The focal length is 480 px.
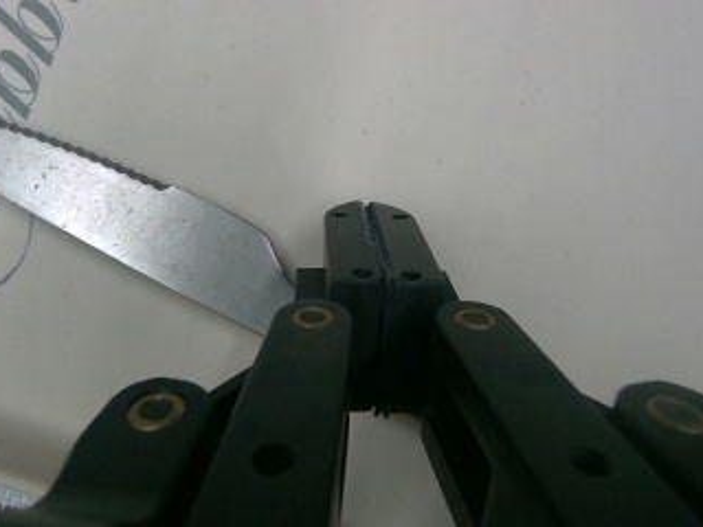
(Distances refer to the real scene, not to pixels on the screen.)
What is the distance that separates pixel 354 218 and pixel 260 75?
1.62 inches

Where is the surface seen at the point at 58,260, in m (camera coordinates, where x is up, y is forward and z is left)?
(0.001, 0.101, 0.065)

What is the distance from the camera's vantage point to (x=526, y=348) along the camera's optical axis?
7.0 centimetres

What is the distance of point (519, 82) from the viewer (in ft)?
0.373

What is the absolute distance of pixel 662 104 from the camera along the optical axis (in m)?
0.118

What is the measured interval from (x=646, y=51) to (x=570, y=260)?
0.055m

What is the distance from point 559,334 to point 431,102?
6.1cm

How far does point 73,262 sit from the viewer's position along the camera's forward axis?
10.2 centimetres

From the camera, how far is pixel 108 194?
99 mm

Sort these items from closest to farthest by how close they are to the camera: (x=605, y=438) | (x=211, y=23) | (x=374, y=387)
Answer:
1. (x=605, y=438)
2. (x=374, y=387)
3. (x=211, y=23)

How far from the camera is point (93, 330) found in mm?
101

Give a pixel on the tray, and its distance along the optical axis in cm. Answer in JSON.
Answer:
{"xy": [578, 132], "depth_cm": 11.5}

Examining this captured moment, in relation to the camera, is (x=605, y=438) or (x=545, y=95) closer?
(x=605, y=438)

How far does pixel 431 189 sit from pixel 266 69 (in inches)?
1.84

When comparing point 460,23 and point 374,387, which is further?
point 460,23

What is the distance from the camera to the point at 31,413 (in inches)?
3.95

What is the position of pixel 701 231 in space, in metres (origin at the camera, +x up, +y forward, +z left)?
(0.008, 0.117, -0.083)

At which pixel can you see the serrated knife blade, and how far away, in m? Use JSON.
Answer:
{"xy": [86, 207], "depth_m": 0.102}

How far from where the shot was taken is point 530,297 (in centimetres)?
11.2
